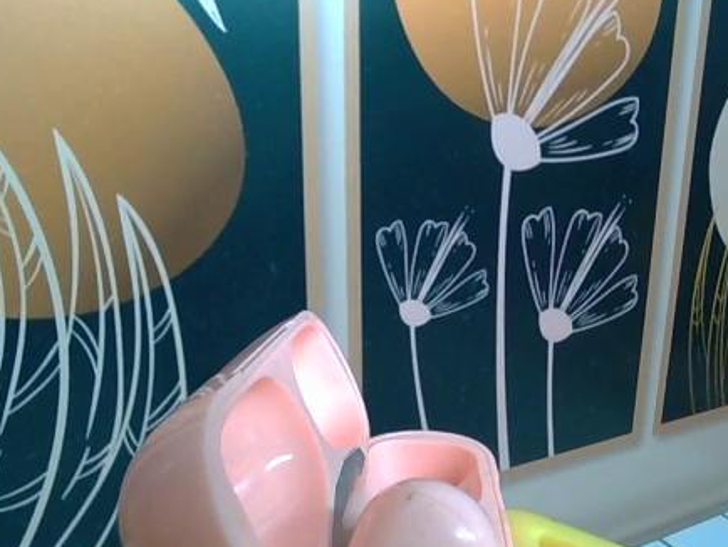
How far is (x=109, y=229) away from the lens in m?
0.426

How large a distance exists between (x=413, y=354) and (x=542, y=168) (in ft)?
0.623

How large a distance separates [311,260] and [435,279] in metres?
0.107

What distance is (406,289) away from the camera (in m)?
0.522

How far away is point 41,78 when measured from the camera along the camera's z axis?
39.4 centimetres

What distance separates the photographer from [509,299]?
1.855 feet

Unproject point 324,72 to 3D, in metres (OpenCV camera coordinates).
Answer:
(-0.026, -0.136, 0.461)

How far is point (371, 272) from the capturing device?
506 millimetres

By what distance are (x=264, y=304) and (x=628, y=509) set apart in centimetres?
47.6

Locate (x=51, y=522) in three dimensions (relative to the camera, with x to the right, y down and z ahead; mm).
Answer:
(-208, 166, 446)

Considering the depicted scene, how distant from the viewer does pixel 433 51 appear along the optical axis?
490 millimetres

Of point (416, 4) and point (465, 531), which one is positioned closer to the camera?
point (465, 531)

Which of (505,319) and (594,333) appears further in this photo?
(594,333)

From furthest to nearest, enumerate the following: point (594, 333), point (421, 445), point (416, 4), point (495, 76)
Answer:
1. point (594, 333)
2. point (495, 76)
3. point (416, 4)
4. point (421, 445)

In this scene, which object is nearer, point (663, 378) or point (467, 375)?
point (467, 375)

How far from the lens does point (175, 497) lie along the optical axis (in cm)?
6.6

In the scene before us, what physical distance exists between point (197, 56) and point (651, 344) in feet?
1.645

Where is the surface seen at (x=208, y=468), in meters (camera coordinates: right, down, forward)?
(-0.015, 0.019, 0.066)

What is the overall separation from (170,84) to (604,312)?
1.403ft

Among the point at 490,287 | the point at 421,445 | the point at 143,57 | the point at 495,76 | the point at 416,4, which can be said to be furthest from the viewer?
the point at 490,287

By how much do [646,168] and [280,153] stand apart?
349mm

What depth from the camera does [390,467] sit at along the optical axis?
0.101 m

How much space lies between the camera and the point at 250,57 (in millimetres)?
439
